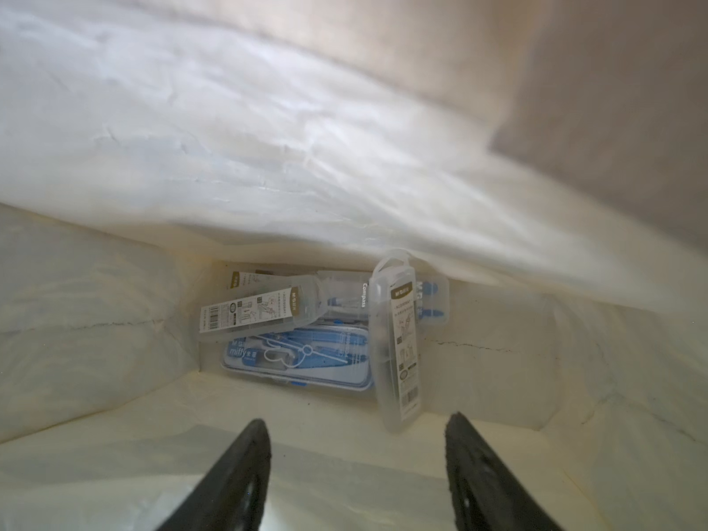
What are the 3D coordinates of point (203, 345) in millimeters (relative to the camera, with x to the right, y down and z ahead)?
(-148, 73, 293)

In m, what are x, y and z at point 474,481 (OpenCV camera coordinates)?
(0.029, 0.048, 0.071)

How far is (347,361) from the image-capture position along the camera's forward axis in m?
0.260

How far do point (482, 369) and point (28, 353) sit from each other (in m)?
0.321

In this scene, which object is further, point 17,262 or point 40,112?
point 17,262

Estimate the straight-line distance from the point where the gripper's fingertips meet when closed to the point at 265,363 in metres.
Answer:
0.199

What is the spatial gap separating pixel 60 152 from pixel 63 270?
10.5cm

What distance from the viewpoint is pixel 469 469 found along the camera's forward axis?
0.074 metres

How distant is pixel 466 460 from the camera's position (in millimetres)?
75

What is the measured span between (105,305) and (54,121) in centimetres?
15.4

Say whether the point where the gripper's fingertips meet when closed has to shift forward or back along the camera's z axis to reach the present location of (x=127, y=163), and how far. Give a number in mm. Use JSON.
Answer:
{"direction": "forward", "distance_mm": 25}

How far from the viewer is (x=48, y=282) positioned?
0.175 m

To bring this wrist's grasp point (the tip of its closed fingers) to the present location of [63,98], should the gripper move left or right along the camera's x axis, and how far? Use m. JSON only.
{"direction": "left", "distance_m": 0.079}

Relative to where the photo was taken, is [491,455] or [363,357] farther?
[363,357]

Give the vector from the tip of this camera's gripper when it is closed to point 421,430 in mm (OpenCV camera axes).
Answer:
(57, 81, 160)

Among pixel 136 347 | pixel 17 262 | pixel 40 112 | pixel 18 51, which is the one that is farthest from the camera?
pixel 136 347

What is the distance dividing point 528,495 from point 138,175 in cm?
16.9

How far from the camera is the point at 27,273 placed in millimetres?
166

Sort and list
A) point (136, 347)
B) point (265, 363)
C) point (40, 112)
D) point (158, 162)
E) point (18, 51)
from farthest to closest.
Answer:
point (265, 363) → point (136, 347) → point (158, 162) → point (40, 112) → point (18, 51)

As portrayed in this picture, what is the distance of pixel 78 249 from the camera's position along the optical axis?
0.618 ft

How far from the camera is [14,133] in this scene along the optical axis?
3.87 inches

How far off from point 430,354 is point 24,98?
28.2 cm

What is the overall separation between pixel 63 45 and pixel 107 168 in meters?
0.080

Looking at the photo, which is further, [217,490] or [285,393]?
[285,393]

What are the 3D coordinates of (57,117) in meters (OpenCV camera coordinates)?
(-0.089, -0.042, 0.089)

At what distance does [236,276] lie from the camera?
294 mm

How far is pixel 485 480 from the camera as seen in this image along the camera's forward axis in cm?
6.7
